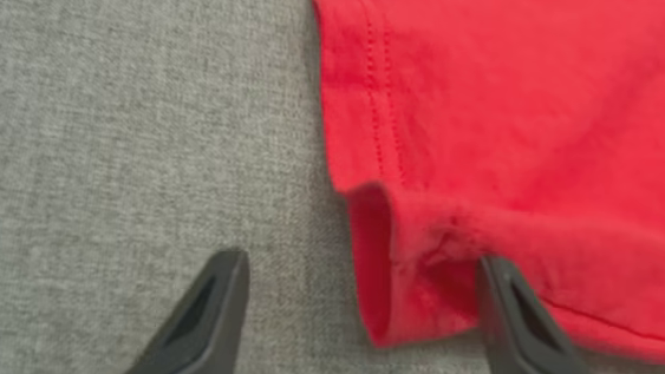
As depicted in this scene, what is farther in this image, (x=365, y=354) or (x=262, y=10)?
(x=262, y=10)

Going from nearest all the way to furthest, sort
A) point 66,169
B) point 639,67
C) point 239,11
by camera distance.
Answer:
point 66,169 → point 239,11 → point 639,67

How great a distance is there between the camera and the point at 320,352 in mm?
110

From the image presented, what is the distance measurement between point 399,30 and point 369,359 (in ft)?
0.278

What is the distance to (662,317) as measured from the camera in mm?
139

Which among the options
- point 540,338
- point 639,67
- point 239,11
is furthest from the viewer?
point 639,67

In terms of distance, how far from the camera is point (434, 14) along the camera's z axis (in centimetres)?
16.6

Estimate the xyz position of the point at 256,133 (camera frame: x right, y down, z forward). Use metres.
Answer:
(-0.016, -0.011, 0.131)

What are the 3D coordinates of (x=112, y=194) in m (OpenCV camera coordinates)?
(-0.042, 0.002, 0.112)

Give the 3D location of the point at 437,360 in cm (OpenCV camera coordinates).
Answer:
(2.2, 3.6, 11.8)

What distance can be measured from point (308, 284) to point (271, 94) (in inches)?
1.86

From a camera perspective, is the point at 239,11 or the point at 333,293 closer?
the point at 333,293

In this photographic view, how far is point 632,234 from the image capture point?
14.2 cm

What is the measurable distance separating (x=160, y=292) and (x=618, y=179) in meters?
0.125

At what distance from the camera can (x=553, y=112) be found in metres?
0.161

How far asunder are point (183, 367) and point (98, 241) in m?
0.039

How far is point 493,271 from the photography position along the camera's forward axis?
0.327 feet

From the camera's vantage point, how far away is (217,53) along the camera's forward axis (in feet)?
0.457

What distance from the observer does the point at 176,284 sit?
0.352 feet

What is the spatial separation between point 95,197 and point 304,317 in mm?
46

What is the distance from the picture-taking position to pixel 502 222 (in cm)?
12.6

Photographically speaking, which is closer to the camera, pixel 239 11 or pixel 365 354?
pixel 365 354

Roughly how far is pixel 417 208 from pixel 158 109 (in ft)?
0.190
